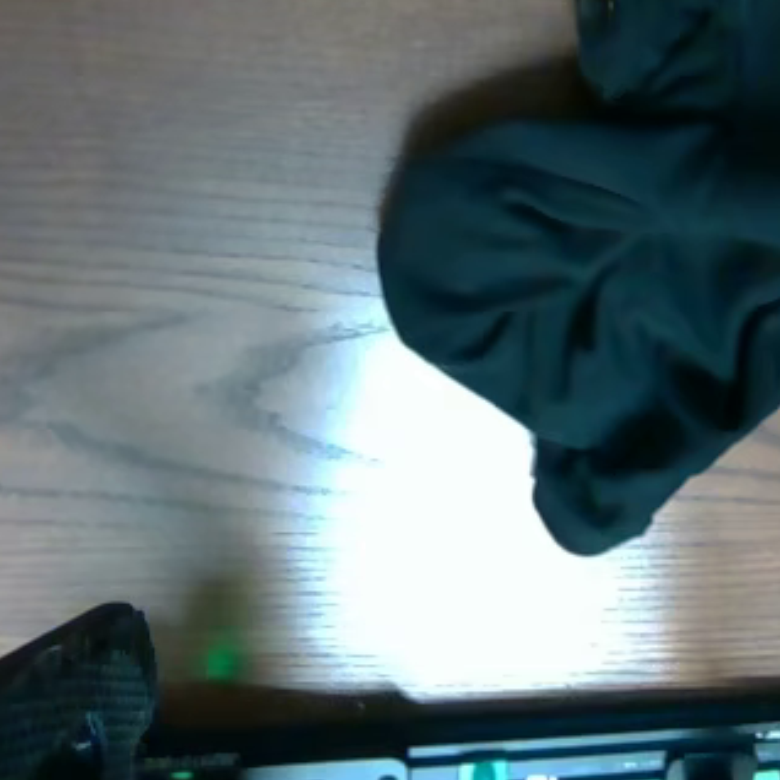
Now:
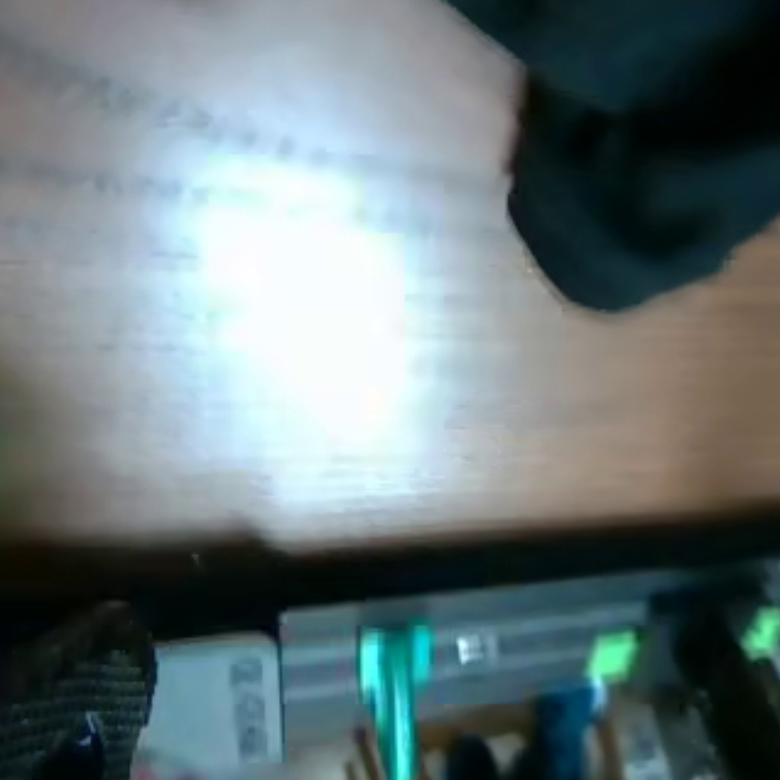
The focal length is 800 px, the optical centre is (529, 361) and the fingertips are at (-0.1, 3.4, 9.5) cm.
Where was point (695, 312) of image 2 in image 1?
[664, 548]
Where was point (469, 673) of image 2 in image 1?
out of view
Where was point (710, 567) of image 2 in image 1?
[708, 730]
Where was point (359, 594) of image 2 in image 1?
[458, 737]
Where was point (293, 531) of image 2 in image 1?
[421, 692]
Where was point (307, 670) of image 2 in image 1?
out of view
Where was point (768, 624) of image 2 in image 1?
out of view
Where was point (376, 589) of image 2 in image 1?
[470, 734]
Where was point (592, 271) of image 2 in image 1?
[571, 535]
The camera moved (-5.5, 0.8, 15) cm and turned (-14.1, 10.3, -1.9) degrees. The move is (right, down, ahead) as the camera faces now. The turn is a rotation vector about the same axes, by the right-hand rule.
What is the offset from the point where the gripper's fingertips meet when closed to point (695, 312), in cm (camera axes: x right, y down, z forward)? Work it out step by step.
In image 1: (664, 548)
Lens distortion: small
Corrected for the turn = (664, 548) rotated by (14.1, -10.3, 1.9) degrees = (514, 348)
Disparity in x = 514 − 695 = -181 px
Pixels from centre = 514 − 529 = -15 px
Depth = (focal length × move right − pixels from centre × move ahead) ÷ disparity = (800 × (-5.5) − (-15) × 15) ÷ (-181) = (-4400 − (-225)) ÷ (-181) = -4175 ÷ (-181) = 23.1 cm
Right of the camera = (x − centre x) × depth ÷ focal length = (695 − 529) × 23.1 ÷ 800 = 4.8 cm
Down from the camera = (y − centre y) × depth ÷ focal length = (312 − 361) × 23.1 ÷ 800 = -1.4 cm
Offset = (right, down, depth) − fingertips = (4.8, -1.4, 23.1) − (-0.1, 3.4, 9.5) = (4.9, -4.8, 13.6) cm
Between the fingers? no
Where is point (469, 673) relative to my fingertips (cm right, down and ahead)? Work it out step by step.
In image 1: out of view, so can't triangulate
Depth ≈ 27.3 cm
Right of the camera = (x − centre x) × depth ÷ focal length = (469 − 529) × 27.3 ÷ 800 = -2.0 cm
Down from the camera = (y − centre y) × depth ÷ focal length = (673 − 361) × 27.3 ÷ 800 = 10.6 cm
Offset = (right, down, depth) − fingertips = (-2.0, 10.6, 27.3) − (-0.1, 3.4, 9.5) = (-1.9, 7.2, 17.8) cm
Between the fingers? no
